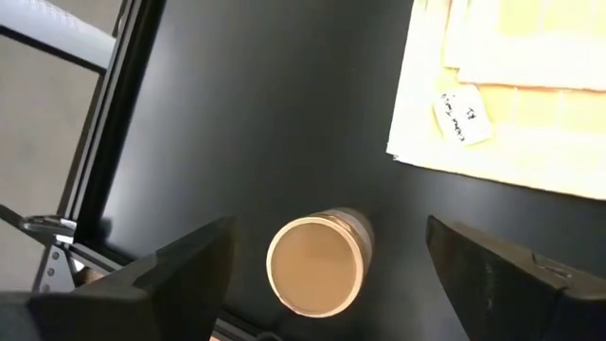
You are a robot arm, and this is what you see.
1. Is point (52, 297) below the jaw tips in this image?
yes
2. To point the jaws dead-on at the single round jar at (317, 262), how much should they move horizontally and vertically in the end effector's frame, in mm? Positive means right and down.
-3, 56
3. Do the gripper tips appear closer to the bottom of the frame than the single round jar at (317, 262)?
no
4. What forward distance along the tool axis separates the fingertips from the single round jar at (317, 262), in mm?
56
